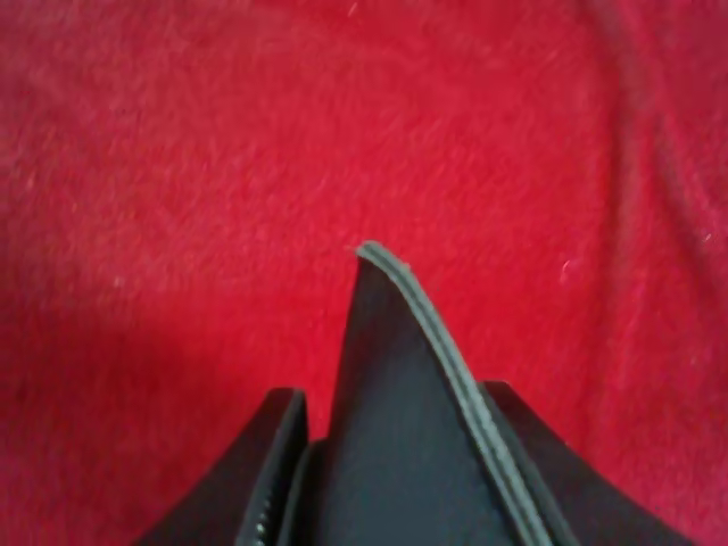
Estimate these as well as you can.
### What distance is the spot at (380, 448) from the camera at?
approximately 94 mm

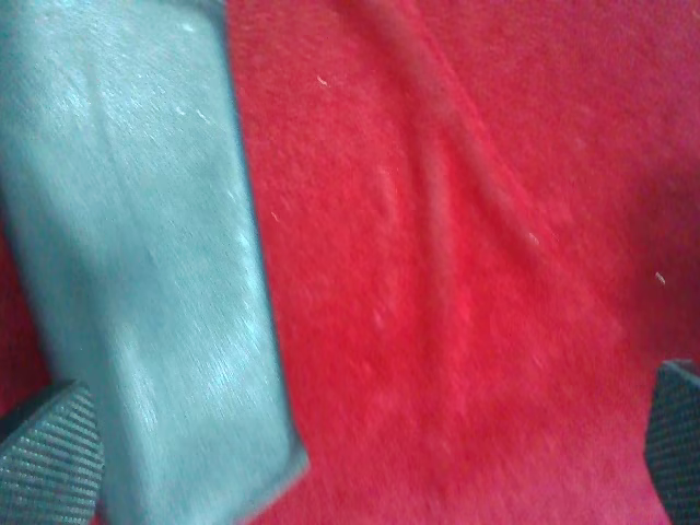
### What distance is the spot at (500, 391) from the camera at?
approximately 302 mm

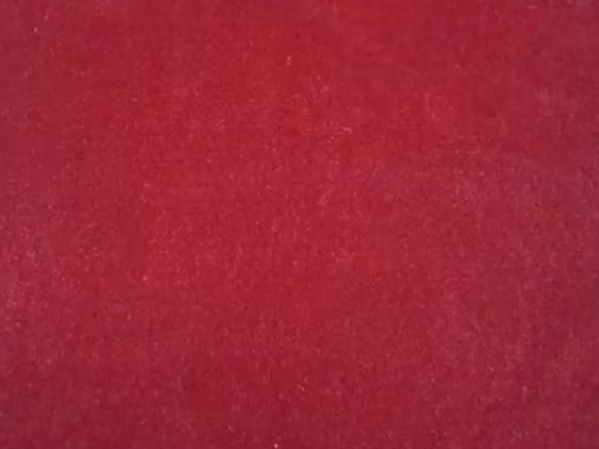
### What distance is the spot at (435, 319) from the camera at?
approximately 397 mm

